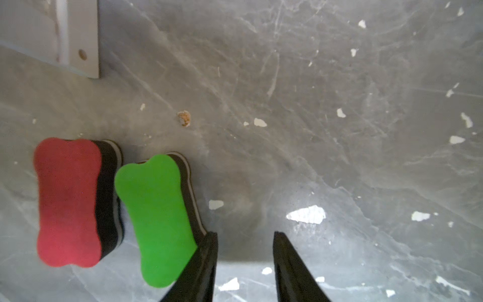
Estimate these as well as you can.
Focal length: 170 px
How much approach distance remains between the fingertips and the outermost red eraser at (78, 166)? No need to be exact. Approx. 2 cm
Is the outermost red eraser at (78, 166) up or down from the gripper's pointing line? Up
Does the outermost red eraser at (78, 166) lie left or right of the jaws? Left
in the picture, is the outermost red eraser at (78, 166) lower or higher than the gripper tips Higher
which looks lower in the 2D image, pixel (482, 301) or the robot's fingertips Pixel (482, 301)
